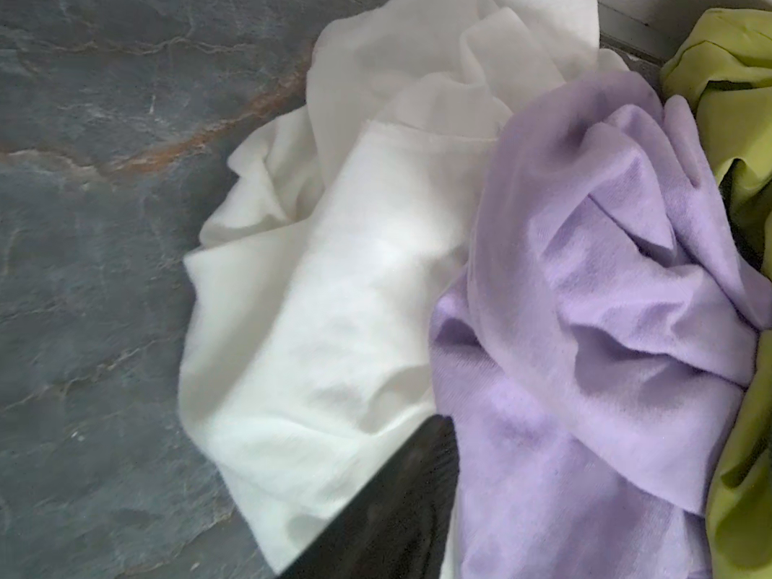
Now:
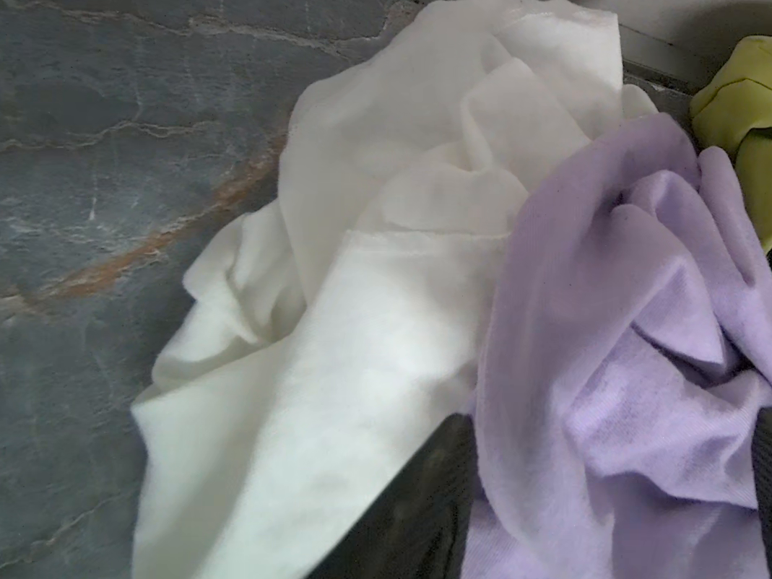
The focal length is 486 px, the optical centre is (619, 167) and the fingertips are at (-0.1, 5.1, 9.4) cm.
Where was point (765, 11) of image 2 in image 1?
out of view
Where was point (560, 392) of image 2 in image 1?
[535, 231]
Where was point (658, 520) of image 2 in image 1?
[614, 362]
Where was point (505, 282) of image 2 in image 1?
[492, 169]
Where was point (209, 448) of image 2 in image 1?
[245, 297]
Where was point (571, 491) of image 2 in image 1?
[543, 306]
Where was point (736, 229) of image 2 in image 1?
[688, 149]
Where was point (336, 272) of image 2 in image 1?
[357, 150]
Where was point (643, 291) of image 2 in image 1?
[604, 166]
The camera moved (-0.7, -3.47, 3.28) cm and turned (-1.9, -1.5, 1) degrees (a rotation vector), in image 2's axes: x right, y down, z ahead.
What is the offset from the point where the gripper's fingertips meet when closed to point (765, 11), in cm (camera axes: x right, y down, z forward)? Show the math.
Same point in image 1: out of view, so can't triangulate
Depth by eye ≈ 28.6 cm
Right of the camera ≈ 8.6 cm
Down from the camera ≈ -8.5 cm
Offset = (right, down, depth) − fingertips = (8.6, -8.5, 28.6) − (-0.1, 5.1, 9.4) = (8.7, -13.6, 19.2) cm
If I closed now, would that point be between the fingertips? no
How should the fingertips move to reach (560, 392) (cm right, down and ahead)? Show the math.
Same point in image 1: (535, 231)
Lens distortion: small
Without the rotation = (535, 231) rotated by (1.9, 1.5, -1) degrees = (549, 216)
Disparity in y = 216 − 392 = -176 px
Pixels from centre = 216 − 167 = 49 px
Depth = (focal length × move down − pixels from centre × move ahead) / disparity = (486 × (-3.47) − 49 × 3.28) / (-176) = (-1686.42 − 160.72) / (-176) = -1847.14 / (-176) = 10.5 cm
Right of the camera ≈ -1.3 cm
Down from the camera ≈ 4.6 cm
Offset = (right, down, depth) − fingertips = (-1.3, 4.6, 10.5) − (-0.1, 5.1, 9.4) = (-1.2, -0.5, 1.1) cm
If I closed now, would that point be between the fingertips? maybe
